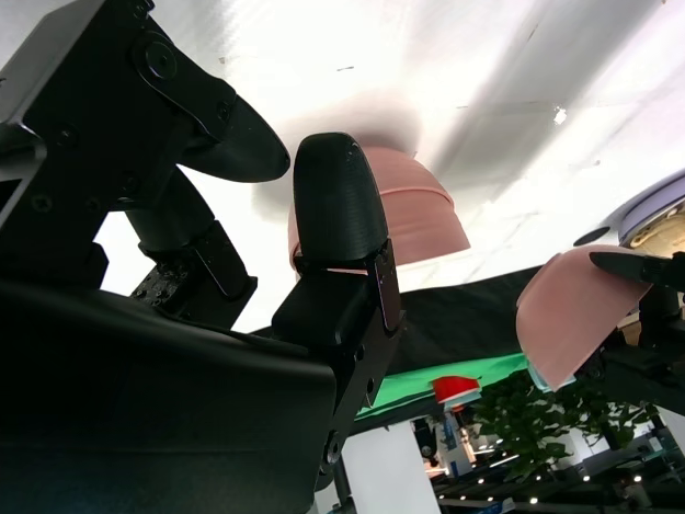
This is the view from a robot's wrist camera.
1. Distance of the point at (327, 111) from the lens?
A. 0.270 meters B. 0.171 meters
A
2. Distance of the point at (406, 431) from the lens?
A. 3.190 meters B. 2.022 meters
B
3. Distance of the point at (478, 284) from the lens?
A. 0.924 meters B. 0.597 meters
A
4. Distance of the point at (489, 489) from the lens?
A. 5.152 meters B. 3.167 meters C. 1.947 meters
A
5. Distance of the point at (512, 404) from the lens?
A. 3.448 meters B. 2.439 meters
A
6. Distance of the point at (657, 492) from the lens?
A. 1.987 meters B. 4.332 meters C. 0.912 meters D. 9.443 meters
B
